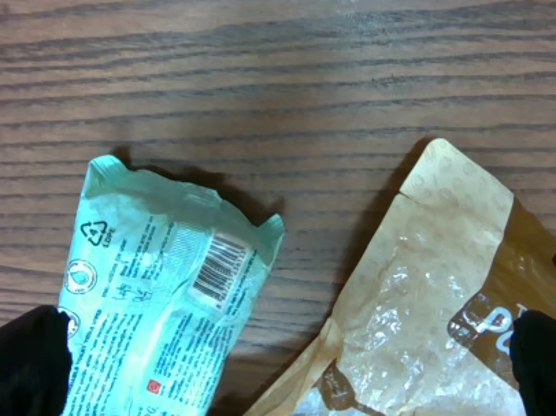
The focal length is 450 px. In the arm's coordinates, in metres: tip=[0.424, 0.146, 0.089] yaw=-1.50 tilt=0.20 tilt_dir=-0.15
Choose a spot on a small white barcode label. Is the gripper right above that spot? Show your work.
Small white barcode label: pixel (229, 251)
Going straight down, the gripper lands at: (290, 201)
Error right in the image ≈ -0.023 m
Error up in the image ≈ -0.013 m
Image right, in the arm's axes = (cos(yaw), sin(yaw)) = (cos(-1.50), sin(-1.50)) = (0.071, -0.997)
Image up, in the arm's axes = (-sin(yaw), cos(yaw)) = (0.997, 0.071)
Move = error right · image right + error up · image up = -0.023 · (0.071, -0.997) + (-0.013) · (0.997, 0.071) = (-0.015, 0.022) m
Goal = tip + move = (0.424, 0.146) + (-0.015, 0.022) = (0.409, 0.168) m
Length of the move = √((-0.015)² + 0.022²) = 0.027 m
Lined up (within 0.02 m)? 0.027 ≥ 0.02, so no
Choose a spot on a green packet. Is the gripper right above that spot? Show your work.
Green packet: pixel (171, 255)
Going straight down, the gripper lands at: (290, 201)
Error right in the image ≈ -0.044 m
Error up in the image ≈ -0.014 m
Image right, in the arm's axes = (cos(yaw), sin(yaw)) = (cos(-1.50), sin(-1.50)) = (0.071, -0.997)
Image up, in the arm's axes = (-sin(yaw), cos(yaw)) = (0.997, 0.071)
Move = error right · image right + error up · image up = -0.044 · (0.071, -0.997) + (-0.014) · (0.997, 0.071) = (-0.017, 0.043) m
Goal = tip + move = (0.424, 0.146) + (-0.017, 0.043) = (0.407, 0.189) m
Length of the move = √((-0.017)² + 0.043²) = 0.046 m
Lined up (within 0.02 m)? 0.046 ≥ 0.02, so no
